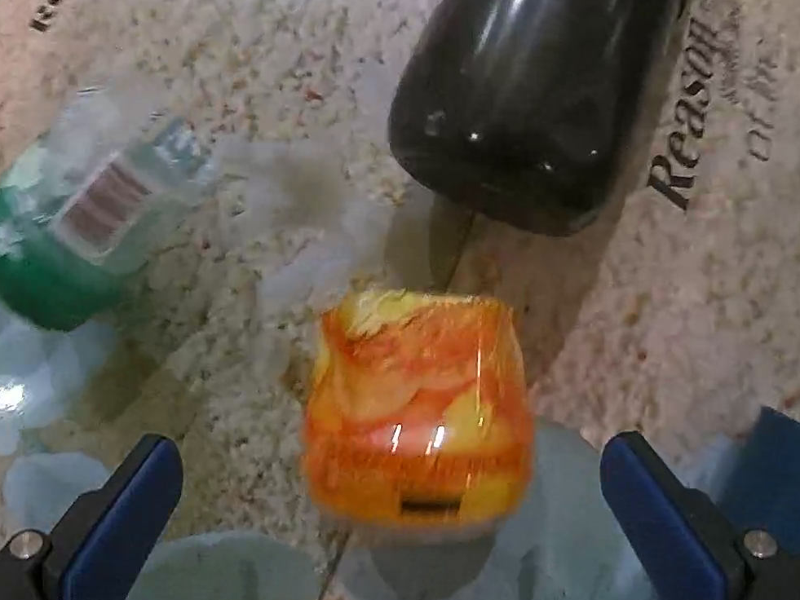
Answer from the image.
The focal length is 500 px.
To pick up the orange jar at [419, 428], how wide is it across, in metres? Approximately 0.050m.
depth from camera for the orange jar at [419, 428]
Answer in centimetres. That's 10.0cm.
